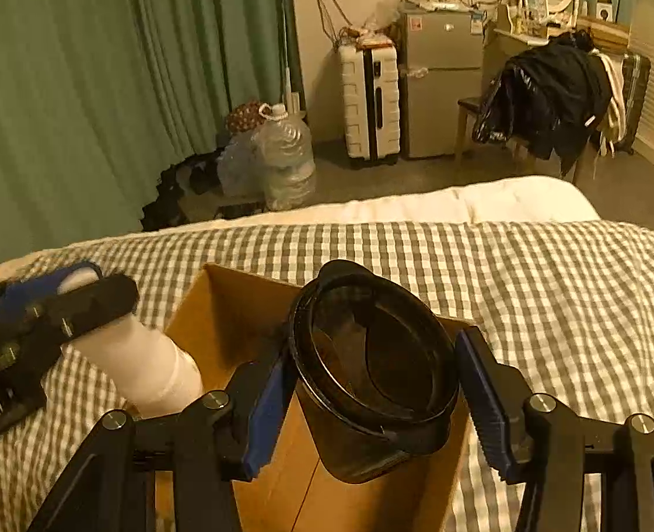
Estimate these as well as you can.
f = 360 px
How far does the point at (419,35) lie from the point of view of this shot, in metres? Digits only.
1.347
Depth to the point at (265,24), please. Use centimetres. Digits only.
166.7
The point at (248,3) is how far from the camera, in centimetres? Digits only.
159.2
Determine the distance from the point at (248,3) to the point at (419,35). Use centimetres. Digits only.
99.8
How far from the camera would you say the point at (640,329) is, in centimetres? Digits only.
26.9
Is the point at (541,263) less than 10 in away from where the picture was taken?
no
